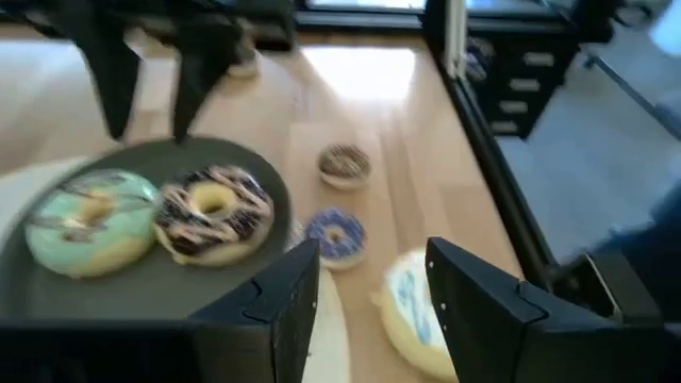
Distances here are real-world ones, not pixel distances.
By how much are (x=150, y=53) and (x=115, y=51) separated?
285 millimetres

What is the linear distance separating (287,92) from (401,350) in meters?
0.32

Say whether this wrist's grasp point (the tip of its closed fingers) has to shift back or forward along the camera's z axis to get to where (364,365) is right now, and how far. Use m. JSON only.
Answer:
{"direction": "forward", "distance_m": 0.098}

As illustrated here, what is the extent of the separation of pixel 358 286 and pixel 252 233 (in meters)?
0.08

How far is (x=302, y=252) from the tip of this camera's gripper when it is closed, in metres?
0.03

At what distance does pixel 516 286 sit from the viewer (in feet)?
0.24

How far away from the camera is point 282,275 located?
7.6 centimetres

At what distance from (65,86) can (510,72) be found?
65.2 centimetres

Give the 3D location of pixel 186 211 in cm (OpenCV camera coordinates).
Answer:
(-10.8, 1.1, 23.7)

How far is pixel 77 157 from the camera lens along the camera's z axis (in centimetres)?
33.2

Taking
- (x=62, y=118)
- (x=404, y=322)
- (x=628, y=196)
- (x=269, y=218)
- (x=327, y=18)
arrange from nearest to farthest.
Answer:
(x=404, y=322)
(x=269, y=218)
(x=62, y=118)
(x=327, y=18)
(x=628, y=196)

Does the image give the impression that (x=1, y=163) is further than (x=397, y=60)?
No

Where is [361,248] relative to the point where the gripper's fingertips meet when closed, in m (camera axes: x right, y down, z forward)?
(0.002, 0.018, 0.134)

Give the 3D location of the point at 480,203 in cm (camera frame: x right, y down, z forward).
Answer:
(11.6, 0.7, 29.2)

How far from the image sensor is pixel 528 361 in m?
0.06

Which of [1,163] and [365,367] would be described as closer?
[365,367]

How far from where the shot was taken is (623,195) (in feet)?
4.63

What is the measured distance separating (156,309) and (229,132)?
191 millimetres

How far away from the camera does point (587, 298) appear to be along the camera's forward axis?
0.20 m

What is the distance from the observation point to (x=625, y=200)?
1.39 meters

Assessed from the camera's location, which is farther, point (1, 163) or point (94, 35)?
point (1, 163)

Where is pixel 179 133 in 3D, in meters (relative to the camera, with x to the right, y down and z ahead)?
(-0.107, -0.040, 0.223)

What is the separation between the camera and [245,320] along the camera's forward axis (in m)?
0.06

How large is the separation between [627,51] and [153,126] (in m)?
2.96

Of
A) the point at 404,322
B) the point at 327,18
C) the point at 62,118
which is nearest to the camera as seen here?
the point at 404,322

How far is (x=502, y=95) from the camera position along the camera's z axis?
613 mm

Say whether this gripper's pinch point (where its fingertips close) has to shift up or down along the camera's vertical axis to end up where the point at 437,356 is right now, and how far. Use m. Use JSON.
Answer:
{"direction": "down", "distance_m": 0.069}
